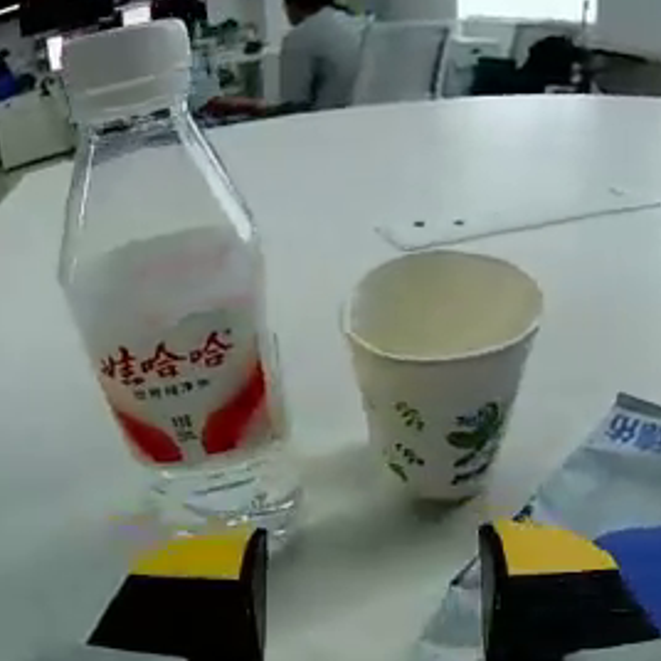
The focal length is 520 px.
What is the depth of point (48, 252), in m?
0.45
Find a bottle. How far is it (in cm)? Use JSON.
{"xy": [161, 255], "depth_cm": 11.4}
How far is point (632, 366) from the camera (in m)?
0.26
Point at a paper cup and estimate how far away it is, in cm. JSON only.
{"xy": [440, 324], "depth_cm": 20.5}
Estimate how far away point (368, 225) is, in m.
0.44
